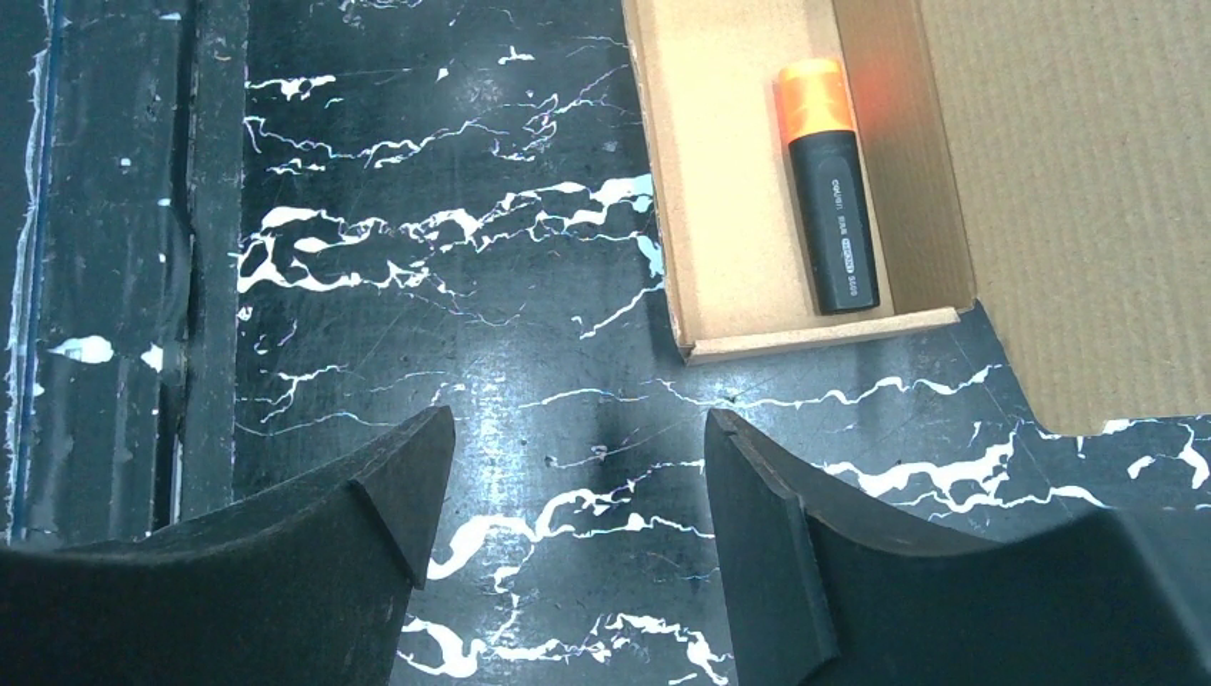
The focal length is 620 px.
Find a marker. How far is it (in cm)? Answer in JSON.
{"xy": [813, 103], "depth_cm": 25.1}
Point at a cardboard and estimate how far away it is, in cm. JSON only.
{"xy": [1031, 100], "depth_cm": 18.6}
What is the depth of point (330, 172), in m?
0.284
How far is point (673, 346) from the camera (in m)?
0.261
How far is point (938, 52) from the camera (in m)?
0.212
